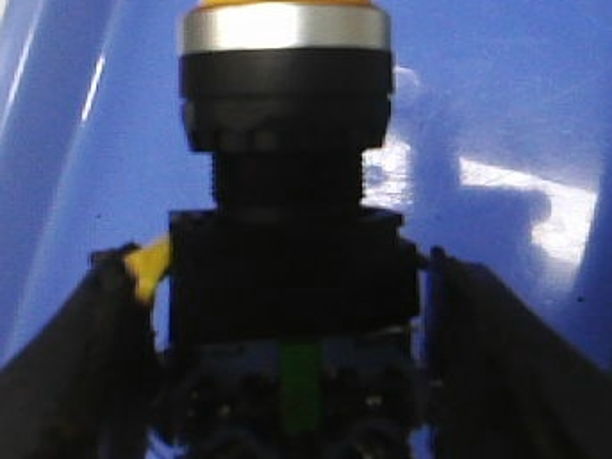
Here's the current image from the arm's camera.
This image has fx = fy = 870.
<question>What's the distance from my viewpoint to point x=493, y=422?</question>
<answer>3.9 inches or so.</answer>
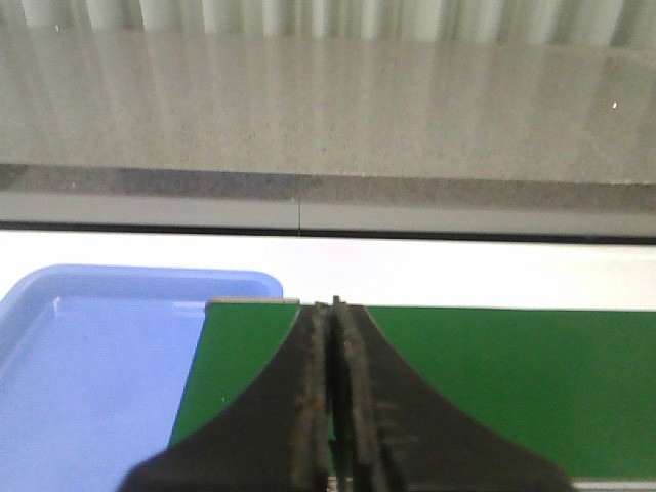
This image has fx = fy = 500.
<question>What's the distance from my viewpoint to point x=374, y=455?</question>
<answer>2.6 inches or so.</answer>
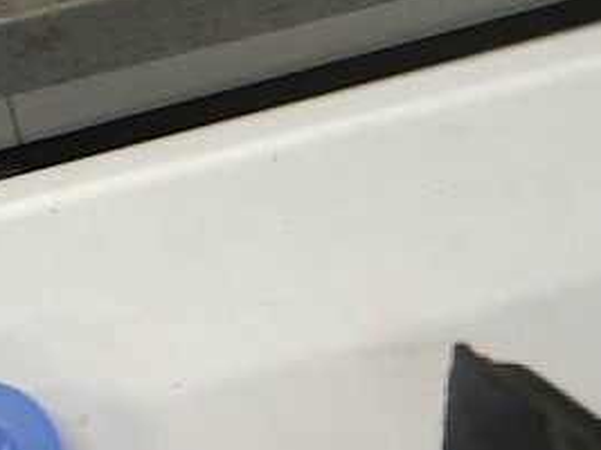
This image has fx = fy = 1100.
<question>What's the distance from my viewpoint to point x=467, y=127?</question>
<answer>19.2 inches or so.</answer>
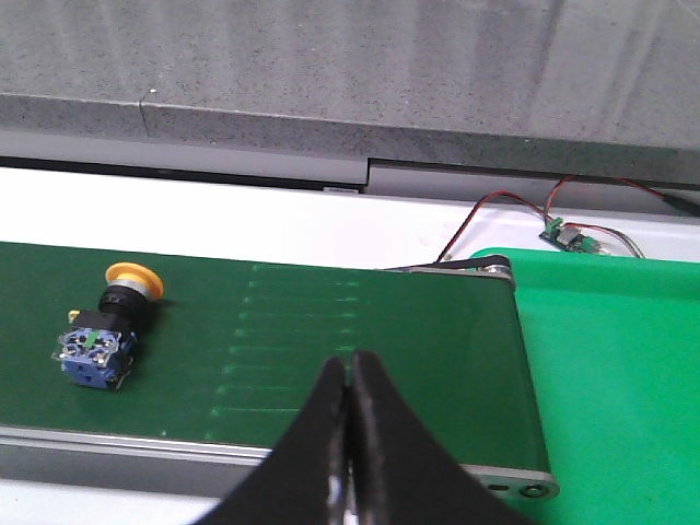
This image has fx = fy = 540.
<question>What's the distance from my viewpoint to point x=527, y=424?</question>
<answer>12.5 inches or so.</answer>
